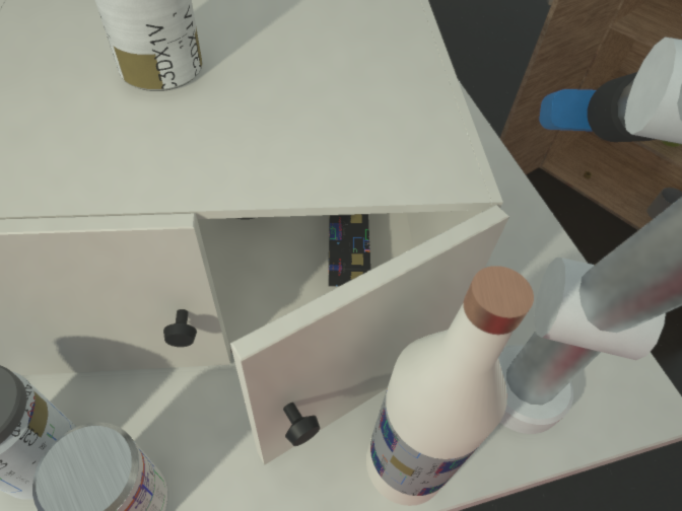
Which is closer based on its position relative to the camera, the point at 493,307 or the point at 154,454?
the point at 493,307

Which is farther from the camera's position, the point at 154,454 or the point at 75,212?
the point at 154,454

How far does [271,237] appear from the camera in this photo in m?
0.638

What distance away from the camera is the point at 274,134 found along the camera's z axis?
424mm

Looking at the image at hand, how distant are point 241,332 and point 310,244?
0.465 ft

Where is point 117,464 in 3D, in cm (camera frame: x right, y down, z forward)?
(-16.4, 15.3, 37.4)

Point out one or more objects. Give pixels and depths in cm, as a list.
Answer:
- bottle (447, 391): 30.6 cm

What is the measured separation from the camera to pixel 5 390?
0.378 metres

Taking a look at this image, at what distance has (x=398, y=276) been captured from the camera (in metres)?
0.347

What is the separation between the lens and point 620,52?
5.876 feet

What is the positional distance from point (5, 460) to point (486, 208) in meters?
0.407

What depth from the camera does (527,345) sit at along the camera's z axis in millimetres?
471

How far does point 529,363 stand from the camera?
465mm

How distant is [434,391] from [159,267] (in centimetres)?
22.4

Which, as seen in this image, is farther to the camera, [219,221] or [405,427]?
[219,221]

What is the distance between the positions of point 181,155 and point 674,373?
63.71 inches

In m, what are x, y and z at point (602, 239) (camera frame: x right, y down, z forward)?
(0.905, -0.055, 1.815)

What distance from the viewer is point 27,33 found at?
19.38 inches
